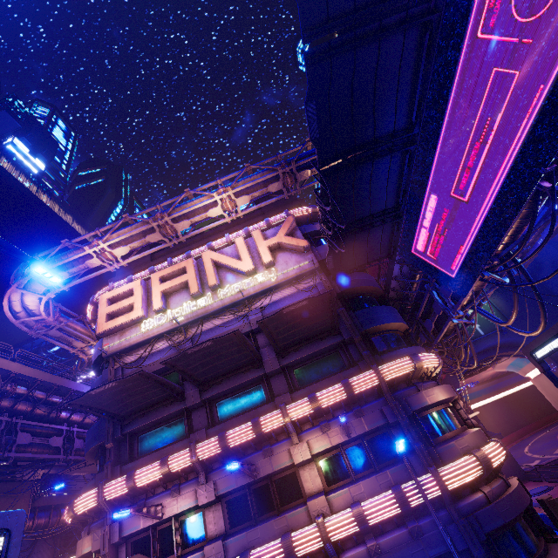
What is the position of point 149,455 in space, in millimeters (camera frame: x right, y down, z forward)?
(-7077, 9650, 15250)

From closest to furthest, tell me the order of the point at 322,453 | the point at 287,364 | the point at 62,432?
1. the point at 322,453
2. the point at 287,364
3. the point at 62,432

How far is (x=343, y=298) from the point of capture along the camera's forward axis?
18438 millimetres

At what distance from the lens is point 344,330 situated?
16.6 metres

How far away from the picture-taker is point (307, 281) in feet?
62.2

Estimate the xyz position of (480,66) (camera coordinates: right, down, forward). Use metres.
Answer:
(5.96, -6.27, 8.24)

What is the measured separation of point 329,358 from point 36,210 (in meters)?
79.9

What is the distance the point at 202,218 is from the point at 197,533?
18756mm

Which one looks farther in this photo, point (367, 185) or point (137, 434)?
point (137, 434)

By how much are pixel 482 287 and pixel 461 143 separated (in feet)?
27.8

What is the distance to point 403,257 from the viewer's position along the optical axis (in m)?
17.0

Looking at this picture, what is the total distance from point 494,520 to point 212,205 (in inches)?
907

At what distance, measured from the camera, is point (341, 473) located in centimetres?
1351

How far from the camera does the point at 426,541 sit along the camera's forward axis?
11.1 m

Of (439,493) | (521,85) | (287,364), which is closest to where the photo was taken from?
(521,85)

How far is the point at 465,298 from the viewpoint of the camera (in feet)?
49.3

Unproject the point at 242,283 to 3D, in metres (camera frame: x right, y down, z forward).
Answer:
(-2.47, 0.33, 19.05)

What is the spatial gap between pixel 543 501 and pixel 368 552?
9.02 metres

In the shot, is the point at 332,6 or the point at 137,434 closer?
the point at 332,6

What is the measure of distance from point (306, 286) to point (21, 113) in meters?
107

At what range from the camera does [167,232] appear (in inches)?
851

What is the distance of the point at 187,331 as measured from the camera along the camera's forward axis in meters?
18.4

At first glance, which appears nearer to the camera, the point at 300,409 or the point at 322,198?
the point at 322,198
